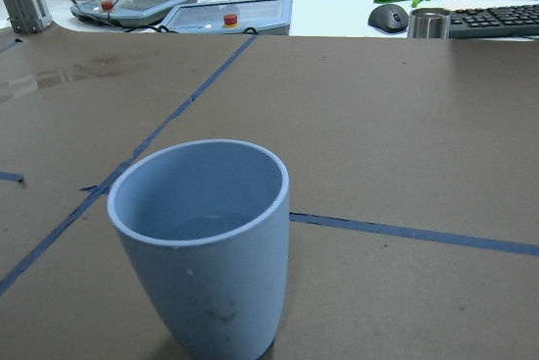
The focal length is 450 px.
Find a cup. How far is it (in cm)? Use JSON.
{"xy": [198, 212], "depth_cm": 24.7}
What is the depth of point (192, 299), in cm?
19.3
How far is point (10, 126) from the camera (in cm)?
50.9
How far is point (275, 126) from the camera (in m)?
0.457
